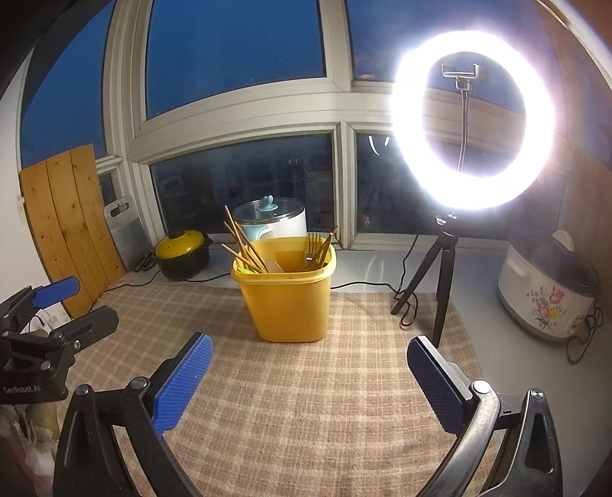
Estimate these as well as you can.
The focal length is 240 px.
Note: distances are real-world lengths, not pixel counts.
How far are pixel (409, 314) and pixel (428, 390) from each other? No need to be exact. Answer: Looks like 0.36m.
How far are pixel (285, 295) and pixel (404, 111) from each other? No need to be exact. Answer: Looks like 0.34m.
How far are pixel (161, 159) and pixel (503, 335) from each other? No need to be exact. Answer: Looks like 1.03m.
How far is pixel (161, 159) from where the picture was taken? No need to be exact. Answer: Roughly 0.61m from the viewpoint.
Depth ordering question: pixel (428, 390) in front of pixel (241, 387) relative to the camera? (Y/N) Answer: Y
